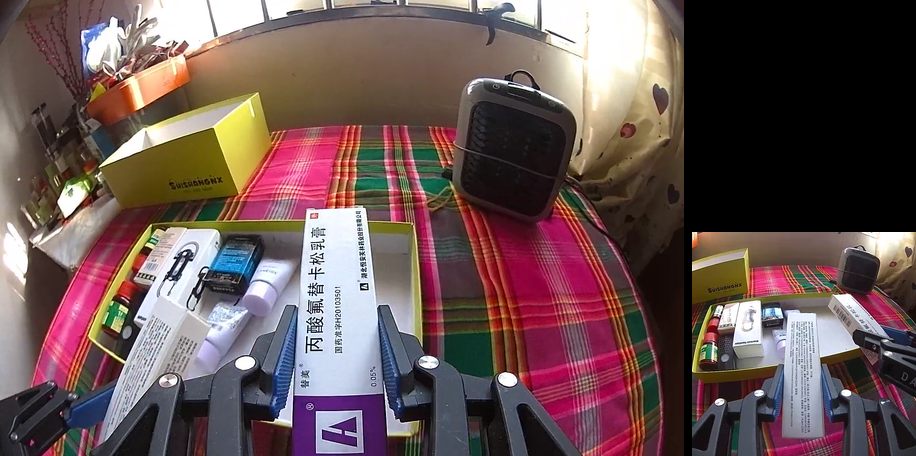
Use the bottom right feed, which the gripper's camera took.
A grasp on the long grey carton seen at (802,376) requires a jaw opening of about 1.2 in.
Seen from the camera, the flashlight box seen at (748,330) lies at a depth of 7.2 in.
